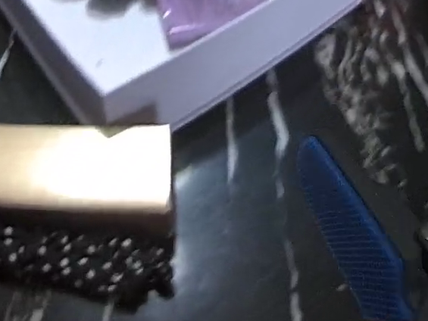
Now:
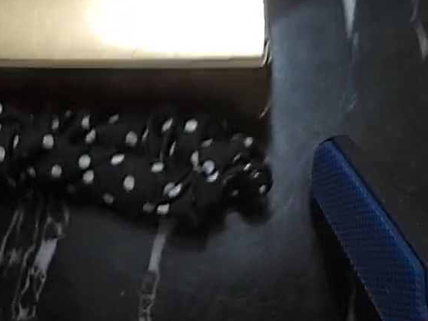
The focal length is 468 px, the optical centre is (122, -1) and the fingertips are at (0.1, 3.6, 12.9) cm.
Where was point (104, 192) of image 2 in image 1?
[76, 280]
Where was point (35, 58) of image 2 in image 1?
[31, 203]
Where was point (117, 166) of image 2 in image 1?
[83, 265]
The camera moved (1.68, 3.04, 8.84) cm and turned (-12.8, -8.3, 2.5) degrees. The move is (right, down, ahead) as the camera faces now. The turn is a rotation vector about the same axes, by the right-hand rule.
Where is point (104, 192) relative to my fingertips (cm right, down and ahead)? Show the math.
Same point in image 1: (76, 280)
Lens distortion: too large to triangulate
Depth by eye: about 11.5 cm
Right of the camera: about -0.4 cm
Down from the camera: about 5.0 cm
Offset = (right, down, depth) - fingertips = (-0.4, 5.0, 11.5) - (0.1, 3.6, 12.9) = (-0.5, 1.4, -1.4) cm
Would the fingertips close on that exact spot? yes
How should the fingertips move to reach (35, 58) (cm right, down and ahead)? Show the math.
Same point in image 1: (31, 203)
Lens distortion: too large to triangulate
Depth by eye: about 12.0 cm
Right of the camera = (x - centre x) * depth / focal length = (35 - 122) * 12.0 / 468 = -2.2 cm
Down from the camera = (y - centre y) * depth / focal length = (58 - (-1)) * 12.0 / 468 = 1.5 cm
Offset = (right, down, depth) - fingertips = (-2.2, 1.5, 12.0) - (0.1, 3.6, 12.9) = (-2.3, -2.1, -0.9) cm
Would the fingertips close on that exact spot? no
